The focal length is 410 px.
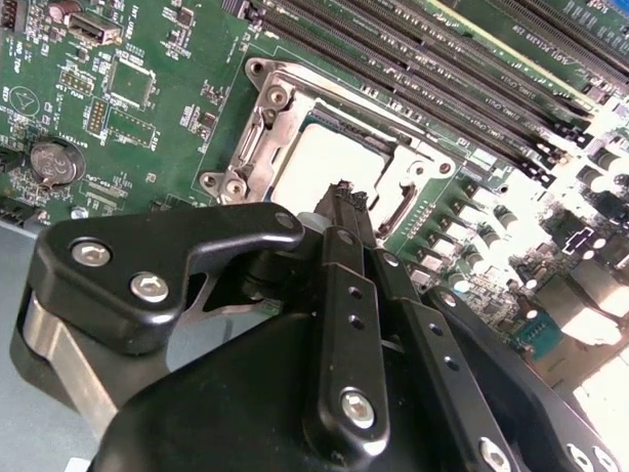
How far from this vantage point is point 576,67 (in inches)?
6.47

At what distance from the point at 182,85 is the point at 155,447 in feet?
0.500

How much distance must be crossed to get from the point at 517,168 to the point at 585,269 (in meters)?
0.074

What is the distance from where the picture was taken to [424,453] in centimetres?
6.9

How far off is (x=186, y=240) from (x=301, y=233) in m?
0.036

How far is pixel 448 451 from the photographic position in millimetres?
67

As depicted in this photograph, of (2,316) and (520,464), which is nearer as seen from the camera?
(520,464)

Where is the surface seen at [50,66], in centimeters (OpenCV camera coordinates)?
(-11.0, -7.1, 16.6)

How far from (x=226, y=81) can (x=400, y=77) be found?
0.071 meters

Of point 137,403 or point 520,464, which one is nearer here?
point 137,403

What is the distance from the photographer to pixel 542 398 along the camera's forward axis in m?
0.091

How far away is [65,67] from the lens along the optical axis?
0.544 ft

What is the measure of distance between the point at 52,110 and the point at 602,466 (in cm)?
22.0

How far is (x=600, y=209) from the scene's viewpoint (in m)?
0.195

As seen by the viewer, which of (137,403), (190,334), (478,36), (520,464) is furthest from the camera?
(190,334)

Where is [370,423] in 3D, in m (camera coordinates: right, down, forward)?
(0.009, 0.029, 0.063)

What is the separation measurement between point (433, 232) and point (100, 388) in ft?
0.565

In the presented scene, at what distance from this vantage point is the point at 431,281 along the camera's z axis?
0.220m

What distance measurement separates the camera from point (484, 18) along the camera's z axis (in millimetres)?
156

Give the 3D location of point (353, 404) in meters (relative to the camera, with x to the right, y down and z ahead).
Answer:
(0.006, 0.027, 0.064)

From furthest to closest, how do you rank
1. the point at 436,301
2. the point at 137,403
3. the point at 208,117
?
1. the point at 208,117
2. the point at 436,301
3. the point at 137,403

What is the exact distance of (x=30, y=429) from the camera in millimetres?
135

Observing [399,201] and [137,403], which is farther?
[399,201]
